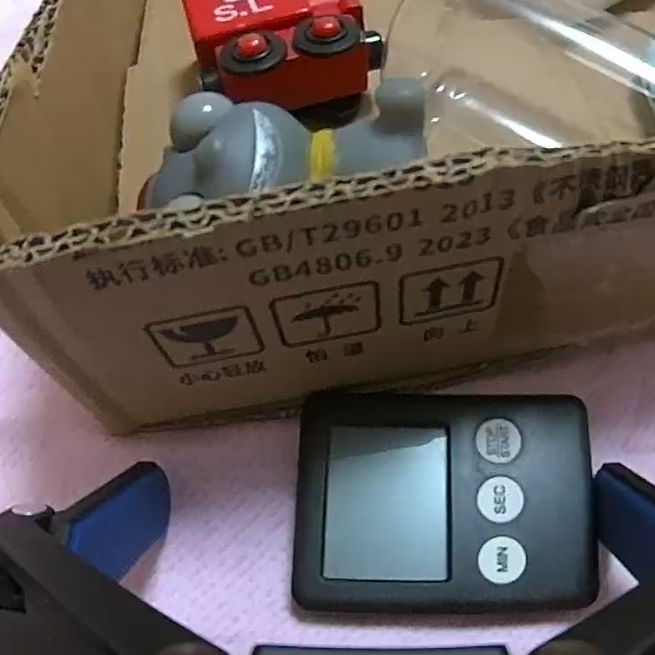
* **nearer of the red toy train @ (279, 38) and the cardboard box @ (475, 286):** the cardboard box
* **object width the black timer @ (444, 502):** 6 cm
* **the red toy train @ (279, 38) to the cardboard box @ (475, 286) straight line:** 9 cm
